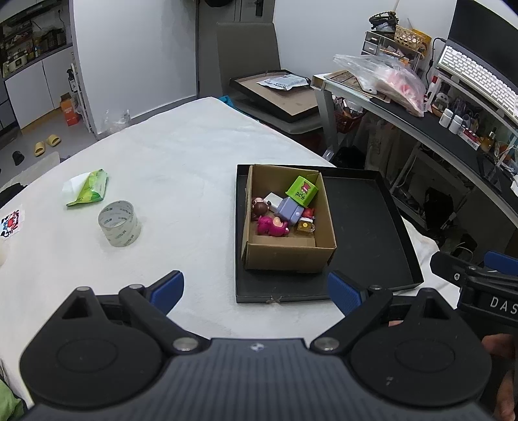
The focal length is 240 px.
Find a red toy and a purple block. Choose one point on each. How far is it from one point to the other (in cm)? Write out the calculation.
Red toy: pixel (274, 227), depth: about 45.9 cm
Purple block: pixel (290, 211), depth: about 46.0 cm
Difference across the image: about 4.4 cm
Depth difference = 46.0 - 45.9 = 0.1 cm
Straight-line distance = sqrt(difference across the image^2 + depth difference^2) = sqrt(4.4^2 + 0.1^2) = 4.4 cm
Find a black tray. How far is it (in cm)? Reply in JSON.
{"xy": [375, 252], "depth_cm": 47.6}
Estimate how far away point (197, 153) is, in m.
0.64
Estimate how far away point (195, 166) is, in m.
0.60
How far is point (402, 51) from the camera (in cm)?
54.8
